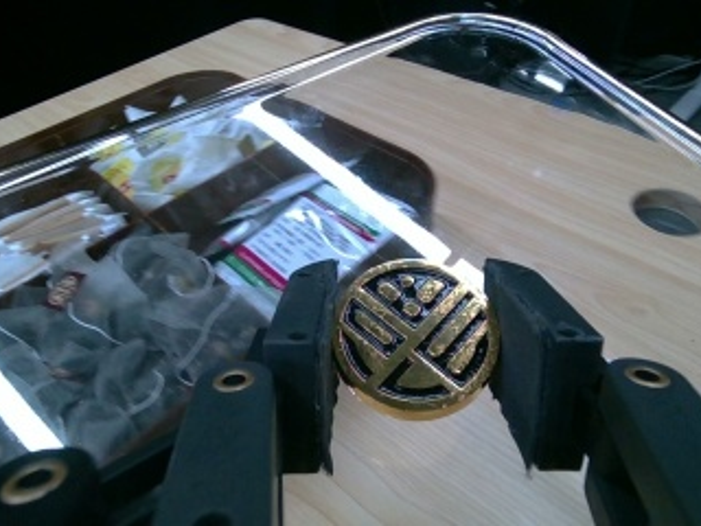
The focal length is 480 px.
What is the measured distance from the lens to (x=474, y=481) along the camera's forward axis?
20.8 centimetres

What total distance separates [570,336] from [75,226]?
0.276 m

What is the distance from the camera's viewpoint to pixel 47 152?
317 mm

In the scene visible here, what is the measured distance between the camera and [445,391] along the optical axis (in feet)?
0.277

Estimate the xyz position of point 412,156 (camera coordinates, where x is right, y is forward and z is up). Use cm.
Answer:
(3.6, 27.0, 6.1)

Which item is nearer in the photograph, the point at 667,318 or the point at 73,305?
the point at 73,305

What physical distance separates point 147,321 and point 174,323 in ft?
0.038

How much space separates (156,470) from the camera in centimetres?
6.4

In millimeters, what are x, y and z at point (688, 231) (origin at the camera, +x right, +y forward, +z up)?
(222, 301, 21)

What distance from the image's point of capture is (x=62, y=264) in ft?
0.800

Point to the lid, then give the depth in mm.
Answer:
[178,220], 275 mm

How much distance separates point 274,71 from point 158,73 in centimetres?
13.4

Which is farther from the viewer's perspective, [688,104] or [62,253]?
[688,104]

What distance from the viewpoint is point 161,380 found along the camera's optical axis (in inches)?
7.74

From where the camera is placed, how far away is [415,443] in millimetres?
222

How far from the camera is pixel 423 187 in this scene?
258mm

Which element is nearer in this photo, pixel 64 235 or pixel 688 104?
pixel 64 235
